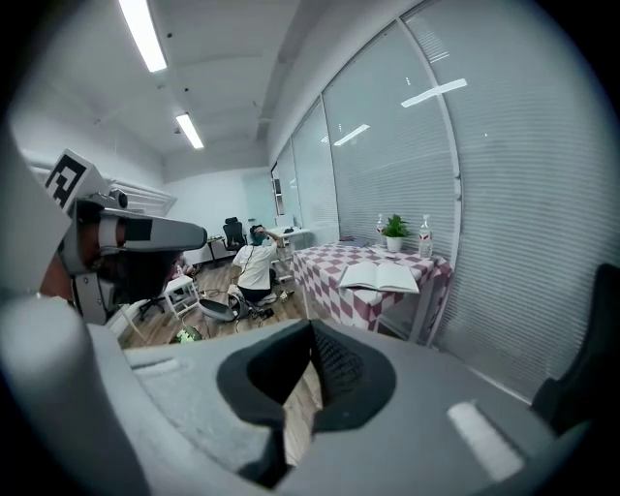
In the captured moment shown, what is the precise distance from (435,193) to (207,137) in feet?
15.624

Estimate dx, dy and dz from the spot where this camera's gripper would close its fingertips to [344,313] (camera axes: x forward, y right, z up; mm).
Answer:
(483, 151, -224)

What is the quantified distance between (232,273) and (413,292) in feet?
10.597

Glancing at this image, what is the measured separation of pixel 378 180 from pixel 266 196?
3.660 meters

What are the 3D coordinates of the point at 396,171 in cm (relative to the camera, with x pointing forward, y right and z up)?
(81.5, 56.1, 50.2)

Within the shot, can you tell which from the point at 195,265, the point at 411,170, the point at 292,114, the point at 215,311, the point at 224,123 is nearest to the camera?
the point at 411,170

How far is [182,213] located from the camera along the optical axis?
126.51 inches

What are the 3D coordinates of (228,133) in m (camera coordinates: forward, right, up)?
(2.936, -2.154, 3.015)

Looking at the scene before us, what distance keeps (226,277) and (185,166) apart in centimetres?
337.3

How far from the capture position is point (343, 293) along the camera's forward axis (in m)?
0.562

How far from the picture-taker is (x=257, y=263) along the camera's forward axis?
1545 millimetres

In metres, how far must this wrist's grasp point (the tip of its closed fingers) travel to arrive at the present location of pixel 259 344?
0.047

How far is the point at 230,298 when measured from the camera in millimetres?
1550

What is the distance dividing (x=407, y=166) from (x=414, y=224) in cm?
36.5

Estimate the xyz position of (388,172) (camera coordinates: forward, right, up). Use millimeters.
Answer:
(868, 533, 518)

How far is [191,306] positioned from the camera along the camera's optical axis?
1679 millimetres

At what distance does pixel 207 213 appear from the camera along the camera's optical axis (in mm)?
3497

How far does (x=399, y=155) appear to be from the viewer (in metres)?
0.755

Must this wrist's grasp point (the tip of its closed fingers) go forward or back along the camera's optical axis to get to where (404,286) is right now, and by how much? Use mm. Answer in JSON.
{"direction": "forward", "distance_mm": 344}

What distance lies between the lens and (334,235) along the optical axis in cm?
167.7

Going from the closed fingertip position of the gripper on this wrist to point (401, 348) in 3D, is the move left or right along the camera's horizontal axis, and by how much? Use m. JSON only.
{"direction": "right", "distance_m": 0.051}

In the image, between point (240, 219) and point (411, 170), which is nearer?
point (411, 170)

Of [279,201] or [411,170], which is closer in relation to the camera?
[411,170]

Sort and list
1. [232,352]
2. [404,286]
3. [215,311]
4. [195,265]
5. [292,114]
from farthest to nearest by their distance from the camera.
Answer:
[195,265] > [292,114] > [215,311] > [404,286] > [232,352]

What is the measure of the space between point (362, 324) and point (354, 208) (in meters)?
1.048

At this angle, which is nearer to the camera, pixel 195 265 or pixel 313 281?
pixel 313 281

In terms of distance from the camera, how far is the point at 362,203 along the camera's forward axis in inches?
46.01
